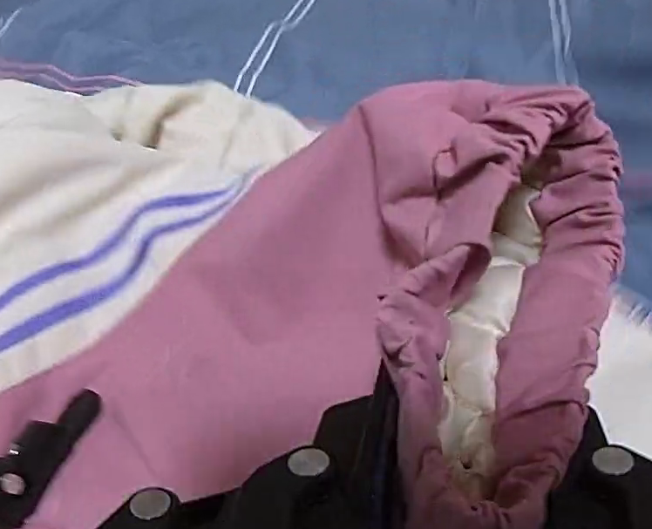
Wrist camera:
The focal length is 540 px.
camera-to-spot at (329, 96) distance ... 468 millimetres.
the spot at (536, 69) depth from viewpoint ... 513 millimetres.
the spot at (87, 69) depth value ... 460 millimetres.
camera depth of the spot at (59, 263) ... 210 millimetres.
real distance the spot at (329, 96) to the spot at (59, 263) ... 321 millimetres.
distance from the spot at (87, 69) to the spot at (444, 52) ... 370 millimetres.
